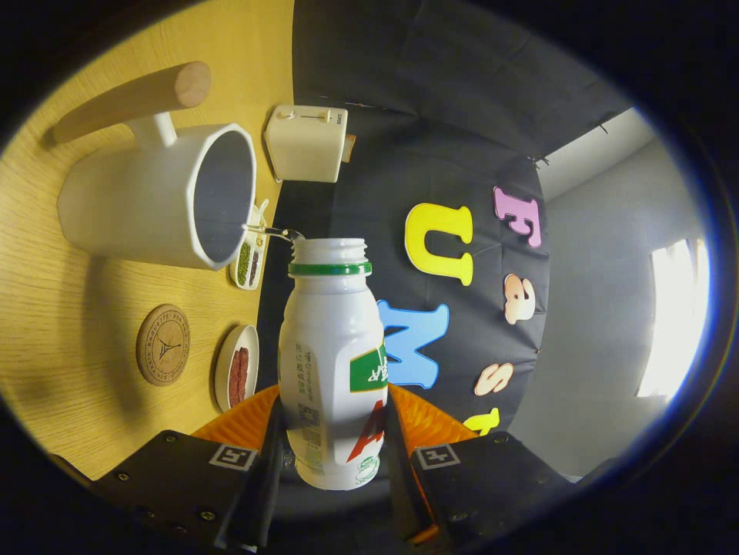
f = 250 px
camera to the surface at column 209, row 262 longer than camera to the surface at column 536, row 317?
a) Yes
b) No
b
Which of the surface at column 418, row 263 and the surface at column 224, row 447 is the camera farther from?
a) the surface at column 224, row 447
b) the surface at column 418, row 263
b
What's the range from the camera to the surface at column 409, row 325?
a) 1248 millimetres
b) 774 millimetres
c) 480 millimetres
b
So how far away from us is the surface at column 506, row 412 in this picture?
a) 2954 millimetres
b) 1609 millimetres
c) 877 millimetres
c
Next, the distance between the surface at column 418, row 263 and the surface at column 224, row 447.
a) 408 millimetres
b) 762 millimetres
b
